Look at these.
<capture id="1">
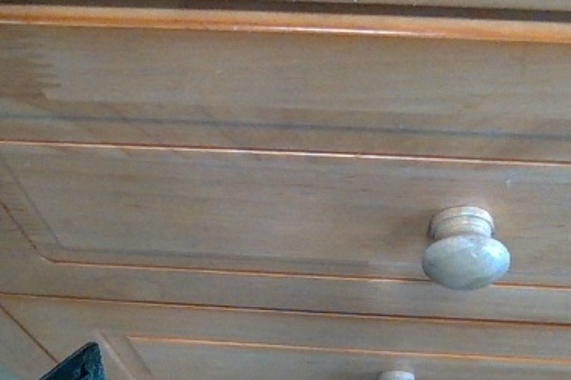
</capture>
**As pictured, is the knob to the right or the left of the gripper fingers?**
Right.

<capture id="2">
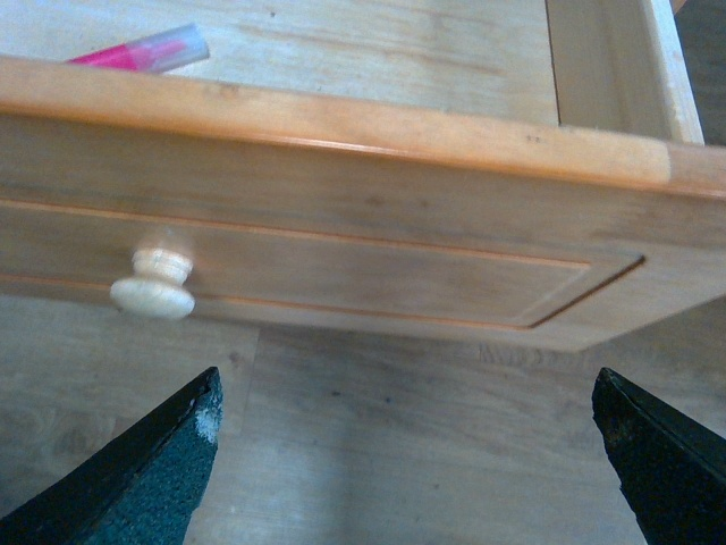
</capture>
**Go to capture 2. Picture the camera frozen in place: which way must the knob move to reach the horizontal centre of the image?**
Right.

